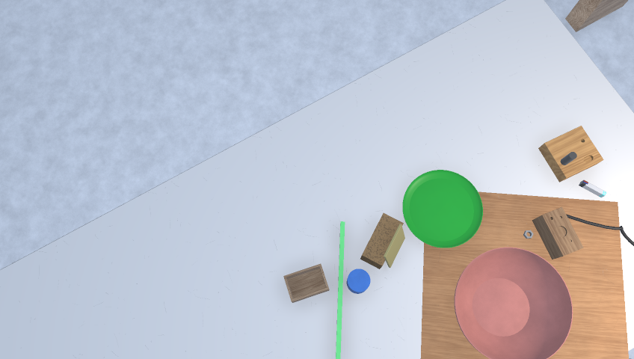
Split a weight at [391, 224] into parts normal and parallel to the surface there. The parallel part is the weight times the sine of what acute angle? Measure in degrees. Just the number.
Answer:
0
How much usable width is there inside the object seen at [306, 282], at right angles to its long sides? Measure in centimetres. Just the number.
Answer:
4.4
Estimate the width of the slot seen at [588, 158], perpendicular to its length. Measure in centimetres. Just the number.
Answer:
1.2
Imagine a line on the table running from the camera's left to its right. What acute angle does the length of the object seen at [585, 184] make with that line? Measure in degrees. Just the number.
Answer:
32
